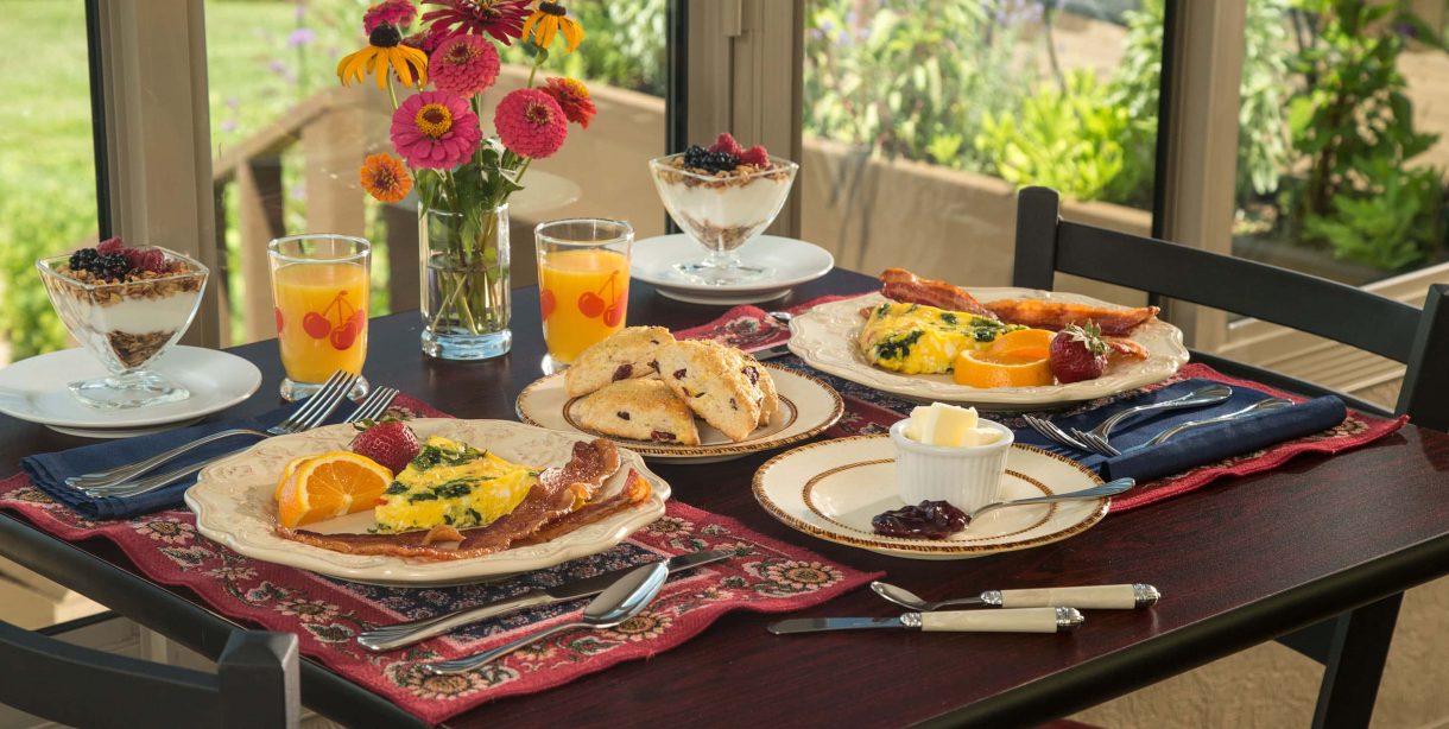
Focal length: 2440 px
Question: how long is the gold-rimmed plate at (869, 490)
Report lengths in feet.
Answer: 0.7 feet

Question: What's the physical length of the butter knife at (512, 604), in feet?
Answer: 0.7 feet

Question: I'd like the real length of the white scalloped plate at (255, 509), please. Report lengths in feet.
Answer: 0.9 feet

